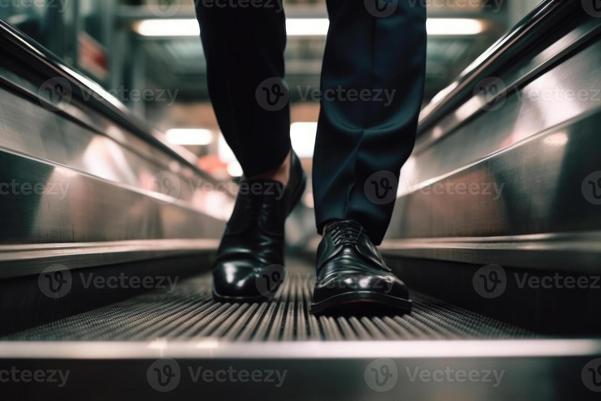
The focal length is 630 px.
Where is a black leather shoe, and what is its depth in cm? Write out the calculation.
Location: (256, 239)
Opposite edges: (232, 301), (292, 152)
Apparent size = √((292 - 232)² + (301 - 152)²) = 161 px
Actual size ≈ 23.3 cm
Depth = focal length × actual size / apparent size = 630 × 23.3 / 161 = 91.2 cm
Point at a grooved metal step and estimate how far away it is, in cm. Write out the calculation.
Location: (265, 318)
Opposite edges: (9, 336), (532, 333)
Apparent size = √((532 - 9)² + (336 - 333)²) = 523 px
Actual size ≈ 56.1 cm
Depth = focal length × actual size / apparent size = 630 × 56.1 / 523 = 67.6 cm
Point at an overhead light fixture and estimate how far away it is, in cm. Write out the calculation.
Location: (306, 28)
Opposite edges: (133, 28), (484, 25)
Apparent size = √((484 - 133)² + (28 - 25)²) = 351 px
Actual size ≈ 145.4 cm
Depth = focal length × actual size / apparent size = 630 × 145.4 / 351 = 261.0 cm
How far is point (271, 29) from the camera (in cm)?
81.4
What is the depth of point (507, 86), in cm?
80.1
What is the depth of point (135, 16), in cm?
256.1
